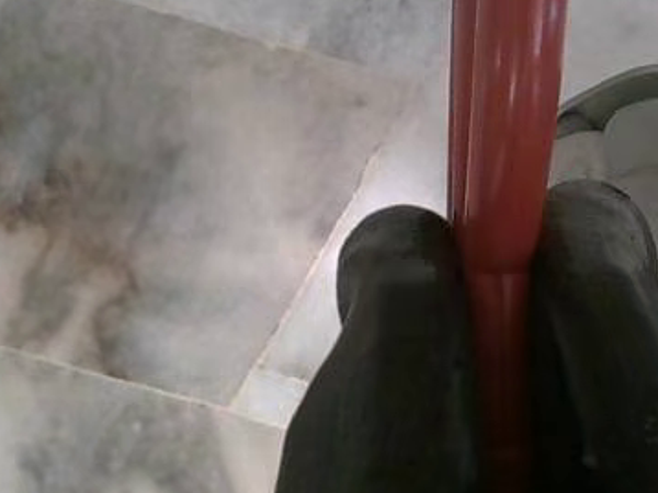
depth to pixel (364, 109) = 0.605 metres
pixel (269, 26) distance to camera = 0.601 metres
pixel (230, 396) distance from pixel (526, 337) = 0.640 metres
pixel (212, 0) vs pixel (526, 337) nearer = pixel (526, 337)
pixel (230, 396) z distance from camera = 0.693 metres
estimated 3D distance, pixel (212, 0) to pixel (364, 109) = 0.151 metres
